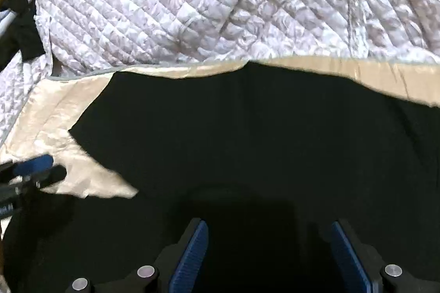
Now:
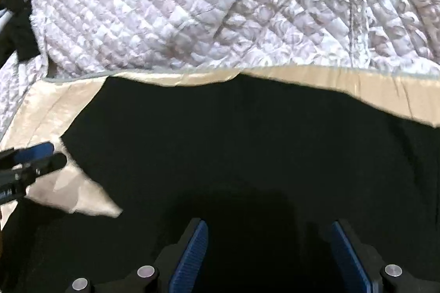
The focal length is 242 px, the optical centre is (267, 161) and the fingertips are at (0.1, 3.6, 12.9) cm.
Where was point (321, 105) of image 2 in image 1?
[324, 90]
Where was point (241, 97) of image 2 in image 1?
[248, 86]
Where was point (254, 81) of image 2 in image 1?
[262, 69]
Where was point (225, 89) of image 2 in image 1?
[233, 79]
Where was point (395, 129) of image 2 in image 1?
[394, 110]
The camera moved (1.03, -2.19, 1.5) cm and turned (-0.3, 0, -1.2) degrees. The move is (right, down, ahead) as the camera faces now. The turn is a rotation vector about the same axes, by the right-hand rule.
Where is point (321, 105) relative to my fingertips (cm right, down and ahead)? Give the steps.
Match in image 1: (324, 90)
Lens distortion: too large to triangulate
Depth ~ 22.4 cm
Right of the camera ~ 5.2 cm
Down from the camera ~ -5.3 cm
Offset = (right, down, depth) - fingertips = (5.2, -5.3, 22.4) - (0.1, 3.6, 12.9) = (5.1, -8.9, 9.5) cm
If I closed now, would that point be between the fingertips? no
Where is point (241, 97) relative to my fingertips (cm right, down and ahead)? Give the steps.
Match in image 1: (248, 86)
Lens distortion: too large to triangulate
Depth ~ 24.6 cm
Right of the camera = (x - centre x) * depth / focal length = (241 - 267) * 24.6 / 242 = -2.6 cm
Down from the camera = (y - centre y) * depth / focal length = (97 - 161) * 24.6 / 242 = -6.5 cm
Offset = (right, down, depth) - fingertips = (-2.6, -6.5, 24.6) - (0.1, 3.6, 12.9) = (-2.7, -10.1, 11.7) cm
If I closed now, would that point be between the fingertips? no
